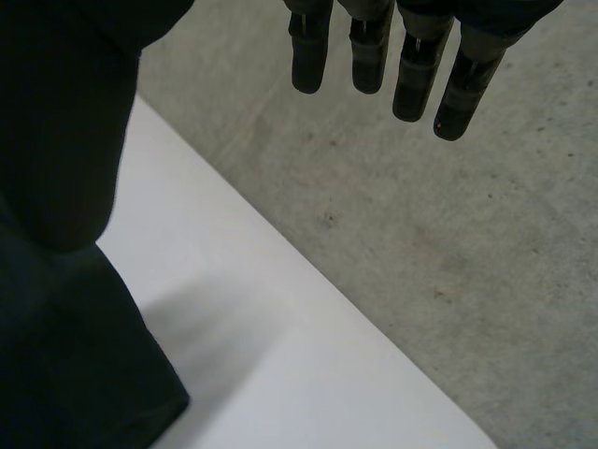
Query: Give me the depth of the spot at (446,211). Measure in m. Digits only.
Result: 0.544
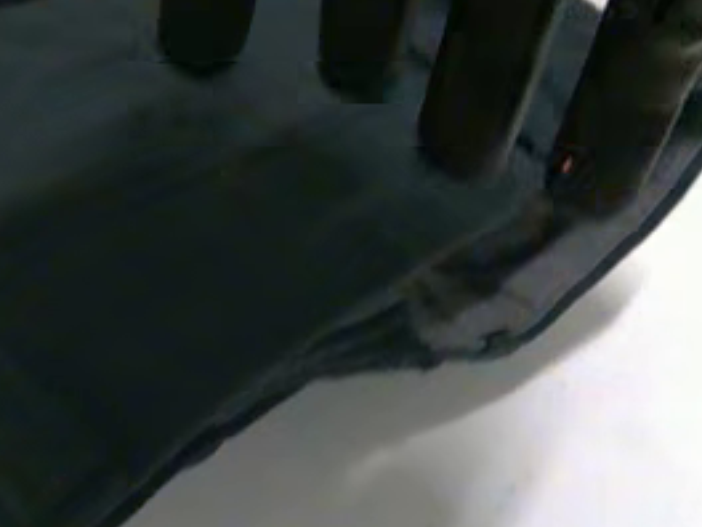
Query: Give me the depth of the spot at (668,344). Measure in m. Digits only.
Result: 0.287
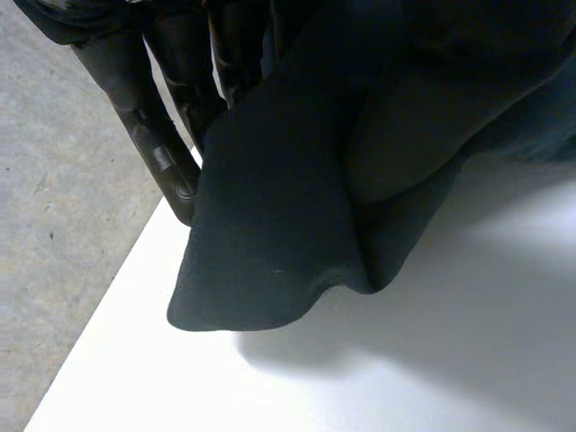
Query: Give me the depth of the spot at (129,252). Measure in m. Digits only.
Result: 0.530
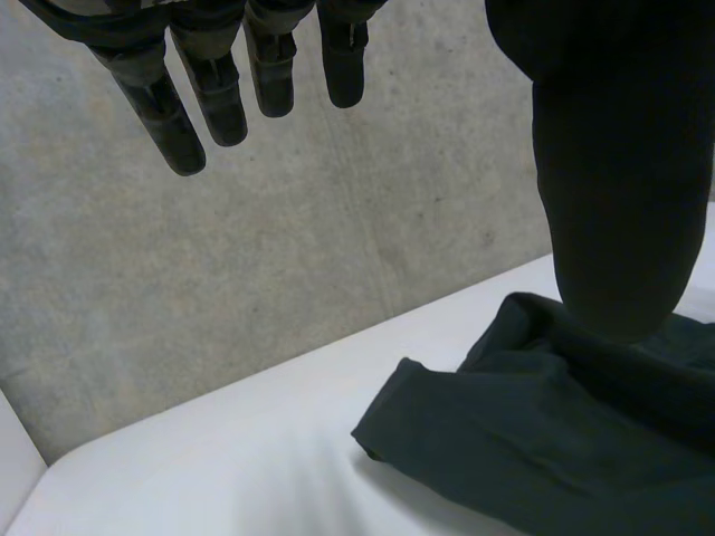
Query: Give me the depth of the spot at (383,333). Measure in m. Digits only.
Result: 0.720
